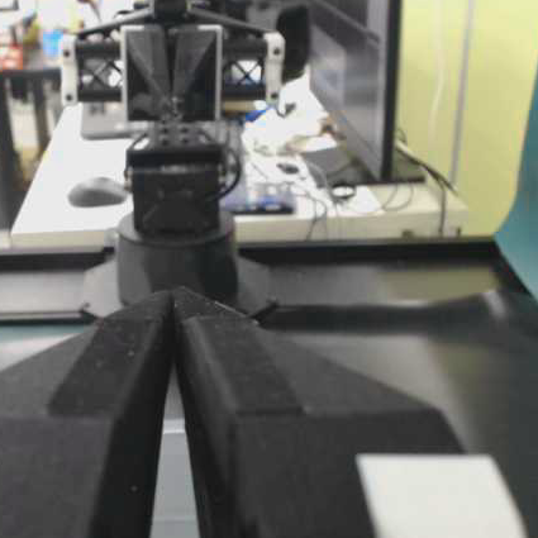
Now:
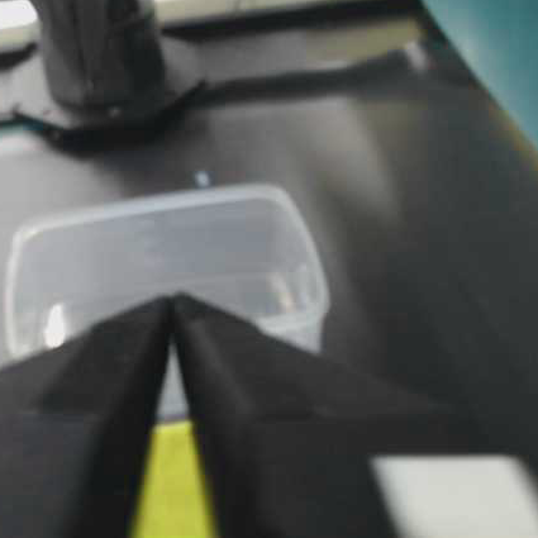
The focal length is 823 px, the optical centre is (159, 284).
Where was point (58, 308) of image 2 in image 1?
hidden
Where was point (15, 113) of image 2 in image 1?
[83, 312]
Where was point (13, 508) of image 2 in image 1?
on the gripper
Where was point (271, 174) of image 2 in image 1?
hidden
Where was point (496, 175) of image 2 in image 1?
out of view
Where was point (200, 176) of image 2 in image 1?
hidden
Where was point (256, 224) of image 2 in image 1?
hidden
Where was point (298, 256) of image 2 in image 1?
hidden
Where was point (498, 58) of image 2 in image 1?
out of view
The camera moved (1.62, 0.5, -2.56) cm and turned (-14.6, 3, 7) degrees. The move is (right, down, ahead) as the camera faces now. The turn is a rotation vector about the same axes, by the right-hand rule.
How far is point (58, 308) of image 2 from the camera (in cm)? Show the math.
Match in image 1: hidden, so can't triangulate
Depth by eye ≈ 61.6 cm
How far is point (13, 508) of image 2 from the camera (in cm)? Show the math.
Match in image 1: it moves with the camera, so can't triangulate
Depth by eye ≈ 7.8 cm
